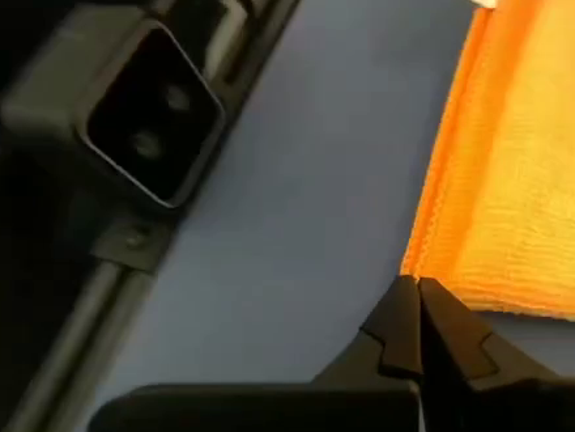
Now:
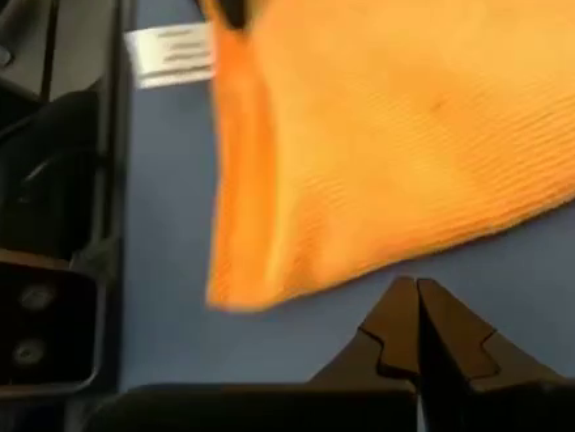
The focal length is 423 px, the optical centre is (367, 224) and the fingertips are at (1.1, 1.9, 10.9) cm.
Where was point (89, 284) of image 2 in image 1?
[208, 114]
